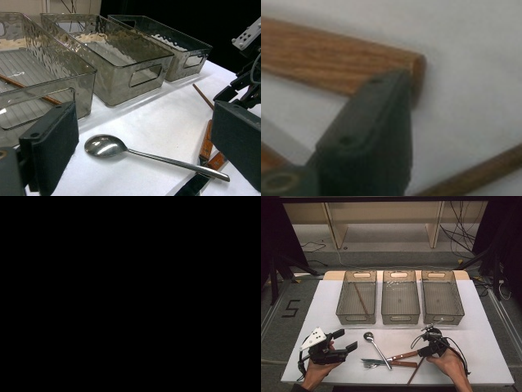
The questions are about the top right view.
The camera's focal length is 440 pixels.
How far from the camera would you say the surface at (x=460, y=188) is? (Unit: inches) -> 4.7 in.
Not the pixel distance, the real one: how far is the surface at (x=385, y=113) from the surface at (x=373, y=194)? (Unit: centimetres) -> 1.4 cm.
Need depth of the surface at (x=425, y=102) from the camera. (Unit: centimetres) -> 12.5 cm.
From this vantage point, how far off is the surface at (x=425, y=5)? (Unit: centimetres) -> 12.5 cm.
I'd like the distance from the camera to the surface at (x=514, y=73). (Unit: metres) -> 0.117 m.
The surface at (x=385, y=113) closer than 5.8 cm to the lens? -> No.
